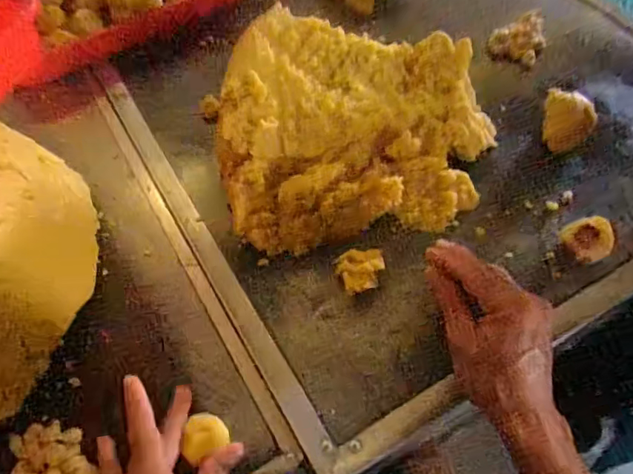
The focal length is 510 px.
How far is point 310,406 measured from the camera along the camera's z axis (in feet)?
1.336

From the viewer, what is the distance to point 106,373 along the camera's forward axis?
434mm

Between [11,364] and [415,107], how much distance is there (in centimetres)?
41.8

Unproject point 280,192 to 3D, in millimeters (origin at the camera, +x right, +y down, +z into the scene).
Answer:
(-33, -40, 471)

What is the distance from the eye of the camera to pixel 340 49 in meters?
0.522

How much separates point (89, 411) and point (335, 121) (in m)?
0.333

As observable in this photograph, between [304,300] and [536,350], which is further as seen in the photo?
[304,300]

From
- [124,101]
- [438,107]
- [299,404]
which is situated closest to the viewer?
[299,404]

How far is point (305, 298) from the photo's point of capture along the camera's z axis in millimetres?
457

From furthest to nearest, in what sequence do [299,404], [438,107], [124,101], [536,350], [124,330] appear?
1. [124,101]
2. [438,107]
3. [124,330]
4. [299,404]
5. [536,350]

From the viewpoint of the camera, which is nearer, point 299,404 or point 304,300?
point 299,404

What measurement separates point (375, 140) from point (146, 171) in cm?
24.7

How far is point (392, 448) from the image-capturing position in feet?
1.267

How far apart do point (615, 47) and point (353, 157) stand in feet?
1.276

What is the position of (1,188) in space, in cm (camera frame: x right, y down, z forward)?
(-24.4, -3.8, 39.4)

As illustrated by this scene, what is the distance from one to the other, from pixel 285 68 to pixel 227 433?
319 millimetres

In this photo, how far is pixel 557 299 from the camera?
462 mm

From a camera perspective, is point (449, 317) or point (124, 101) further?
point (124, 101)

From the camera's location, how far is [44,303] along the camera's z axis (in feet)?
1.361

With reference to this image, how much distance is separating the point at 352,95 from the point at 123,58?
31.4 centimetres

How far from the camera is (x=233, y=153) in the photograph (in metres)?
0.468

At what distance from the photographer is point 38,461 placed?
15.18 inches

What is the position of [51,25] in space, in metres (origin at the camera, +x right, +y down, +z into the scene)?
(-0.316, -0.252, 0.610)
